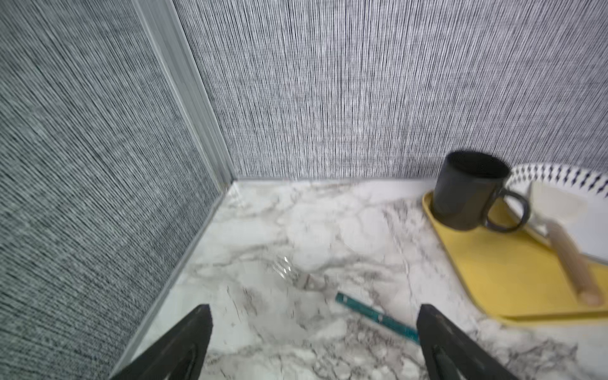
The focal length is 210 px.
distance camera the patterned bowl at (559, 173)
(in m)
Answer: 0.374 m from the camera.
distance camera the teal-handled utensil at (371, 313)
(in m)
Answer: 0.255 m from the camera.
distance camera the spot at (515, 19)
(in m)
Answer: 0.335 m from the camera.
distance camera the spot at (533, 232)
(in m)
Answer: 0.293 m from the camera.
